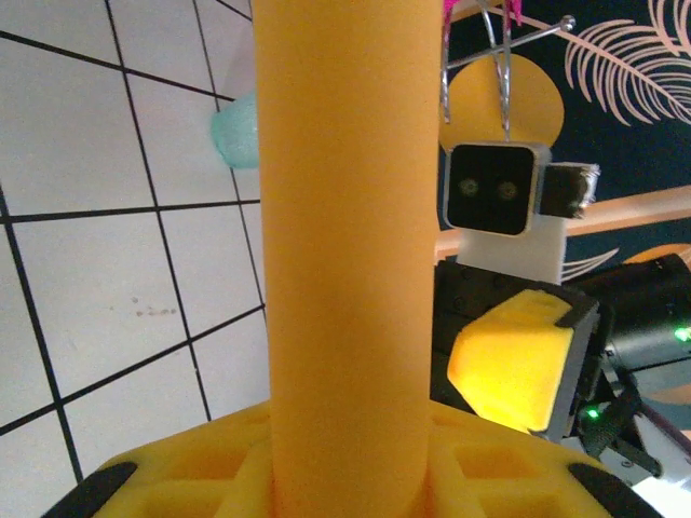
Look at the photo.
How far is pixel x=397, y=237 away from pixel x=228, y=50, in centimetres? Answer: 44.2 centimetres
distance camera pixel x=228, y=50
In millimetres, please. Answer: Around 421 millimetres.
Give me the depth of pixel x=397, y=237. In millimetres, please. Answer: Somewhere near 49 millimetres.
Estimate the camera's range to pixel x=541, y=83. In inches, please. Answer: The camera is 24.0 inches from pixel x=541, y=83.
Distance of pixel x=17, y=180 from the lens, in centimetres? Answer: It's about 22.5 centimetres away.
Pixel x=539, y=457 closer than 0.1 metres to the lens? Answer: yep
